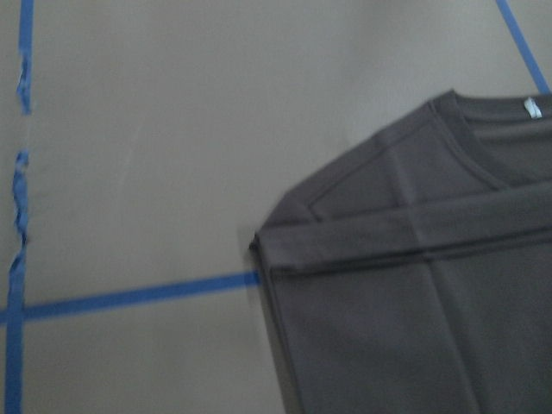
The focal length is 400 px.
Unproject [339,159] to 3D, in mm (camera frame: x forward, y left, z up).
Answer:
(288, -45, 36)

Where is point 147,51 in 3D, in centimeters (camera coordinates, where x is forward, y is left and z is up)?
(31.1, 10.0, 12.3)

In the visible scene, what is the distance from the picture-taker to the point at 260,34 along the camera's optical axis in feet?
1.06

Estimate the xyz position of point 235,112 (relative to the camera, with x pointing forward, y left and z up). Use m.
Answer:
(0.296, 0.030, 0.072)

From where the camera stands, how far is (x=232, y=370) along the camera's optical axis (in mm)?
236

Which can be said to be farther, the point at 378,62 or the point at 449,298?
the point at 378,62

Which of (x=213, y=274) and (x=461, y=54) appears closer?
(x=213, y=274)

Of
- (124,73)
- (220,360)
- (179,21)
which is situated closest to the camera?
(220,360)

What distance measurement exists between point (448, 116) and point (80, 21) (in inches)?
11.71

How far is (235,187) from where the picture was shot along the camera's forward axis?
0.28 meters

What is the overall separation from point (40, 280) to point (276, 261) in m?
0.15

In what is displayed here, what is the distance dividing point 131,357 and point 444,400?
18.7 cm

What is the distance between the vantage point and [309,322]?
0.25 metres

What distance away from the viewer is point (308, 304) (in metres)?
0.25

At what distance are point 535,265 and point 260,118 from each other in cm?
21.5

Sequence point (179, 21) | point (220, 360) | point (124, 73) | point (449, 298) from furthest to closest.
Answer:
point (179, 21) > point (124, 73) > point (449, 298) > point (220, 360)

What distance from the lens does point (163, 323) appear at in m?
0.24

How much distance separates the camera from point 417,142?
0.30 metres

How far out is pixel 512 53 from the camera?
331 millimetres

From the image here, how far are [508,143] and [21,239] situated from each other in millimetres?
347

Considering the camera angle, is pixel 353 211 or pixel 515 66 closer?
pixel 353 211

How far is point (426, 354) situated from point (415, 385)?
20 mm

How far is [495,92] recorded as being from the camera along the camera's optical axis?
0.32 m
